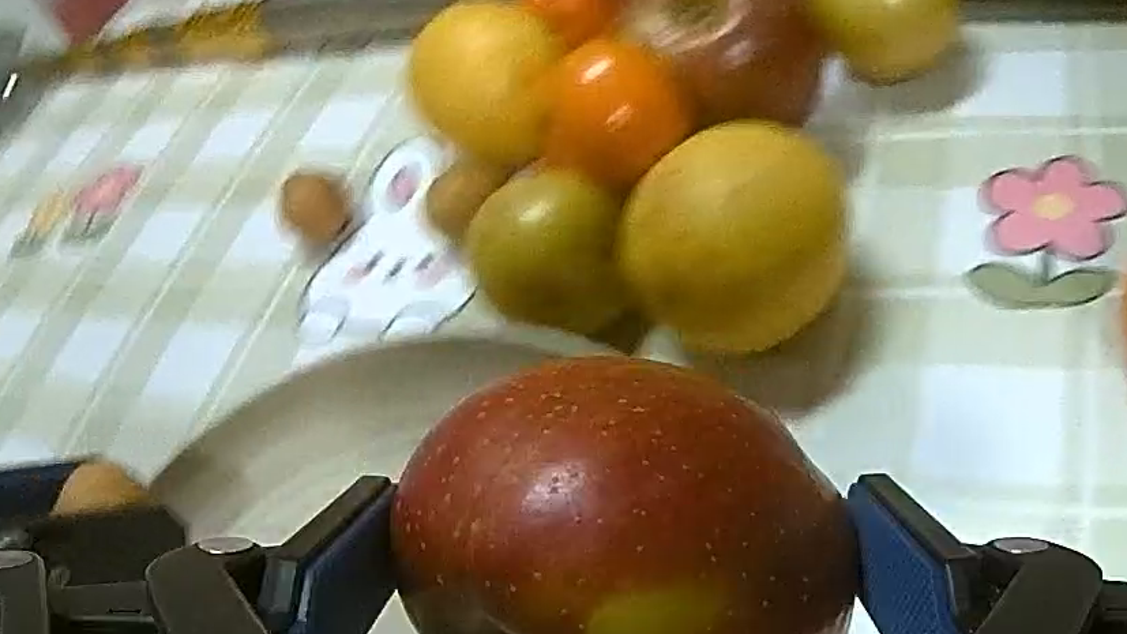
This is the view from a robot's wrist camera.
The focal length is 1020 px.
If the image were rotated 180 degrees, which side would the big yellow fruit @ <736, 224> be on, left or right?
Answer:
left
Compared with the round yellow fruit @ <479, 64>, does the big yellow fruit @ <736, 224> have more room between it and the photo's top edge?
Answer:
yes
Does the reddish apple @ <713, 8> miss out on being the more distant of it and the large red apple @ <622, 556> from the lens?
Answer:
no
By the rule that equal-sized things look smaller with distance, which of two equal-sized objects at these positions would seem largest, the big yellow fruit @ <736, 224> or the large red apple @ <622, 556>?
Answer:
the large red apple
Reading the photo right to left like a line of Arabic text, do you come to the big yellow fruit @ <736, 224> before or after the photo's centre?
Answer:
before
